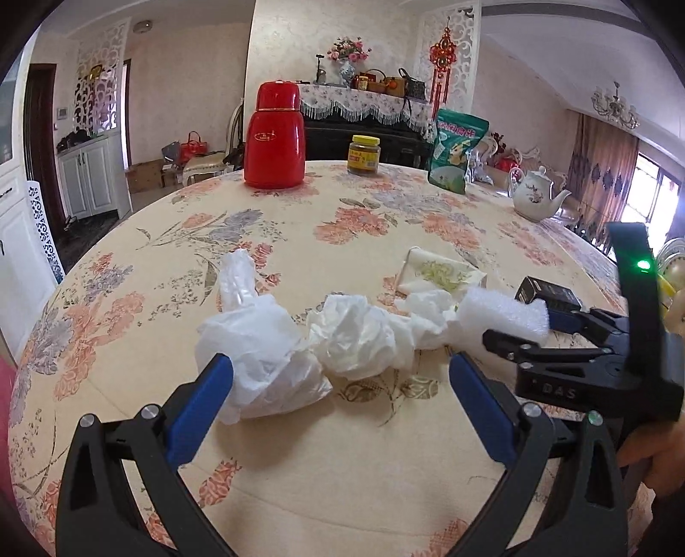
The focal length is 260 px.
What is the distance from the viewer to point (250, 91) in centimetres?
189.5

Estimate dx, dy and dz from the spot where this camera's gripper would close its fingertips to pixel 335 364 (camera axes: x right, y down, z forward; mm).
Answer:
(-4, 15, 25)

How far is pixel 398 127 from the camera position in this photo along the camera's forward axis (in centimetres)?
224.6

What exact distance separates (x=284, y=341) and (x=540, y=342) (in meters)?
0.192

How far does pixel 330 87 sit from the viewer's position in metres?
1.854

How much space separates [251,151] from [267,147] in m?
0.039

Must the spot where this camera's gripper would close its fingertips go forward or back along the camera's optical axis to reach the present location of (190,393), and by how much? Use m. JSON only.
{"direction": "back", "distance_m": 0.052}

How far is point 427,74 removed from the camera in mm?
2000

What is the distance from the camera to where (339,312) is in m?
0.163

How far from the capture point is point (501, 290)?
0.300 metres

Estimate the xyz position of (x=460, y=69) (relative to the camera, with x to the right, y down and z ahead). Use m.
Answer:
(1.084, -1.934, 1.628)

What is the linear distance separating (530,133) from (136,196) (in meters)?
6.030

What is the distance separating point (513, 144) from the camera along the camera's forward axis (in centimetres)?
302.9

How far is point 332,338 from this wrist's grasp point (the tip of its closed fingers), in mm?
25

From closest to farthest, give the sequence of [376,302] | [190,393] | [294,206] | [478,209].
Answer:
[190,393] < [376,302] < [294,206] < [478,209]

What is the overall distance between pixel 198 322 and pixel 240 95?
12.623ft

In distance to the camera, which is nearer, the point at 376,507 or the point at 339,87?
the point at 376,507

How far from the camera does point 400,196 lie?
1.859 feet

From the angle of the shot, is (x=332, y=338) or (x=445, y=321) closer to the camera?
(x=332, y=338)

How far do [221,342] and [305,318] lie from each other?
113 mm

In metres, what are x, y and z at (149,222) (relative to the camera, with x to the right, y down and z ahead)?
(-0.333, -0.104, 0.359)

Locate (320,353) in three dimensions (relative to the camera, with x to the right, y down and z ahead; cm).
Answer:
(-1.3, 4.3, 15.6)

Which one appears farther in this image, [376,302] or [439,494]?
[376,302]

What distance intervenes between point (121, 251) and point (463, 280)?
437 mm

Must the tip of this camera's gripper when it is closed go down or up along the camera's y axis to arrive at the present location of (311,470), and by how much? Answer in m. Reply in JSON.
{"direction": "down", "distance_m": 0.073}

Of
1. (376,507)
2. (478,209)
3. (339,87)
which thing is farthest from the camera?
(339,87)

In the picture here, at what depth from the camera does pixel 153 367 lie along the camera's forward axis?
0.521ft
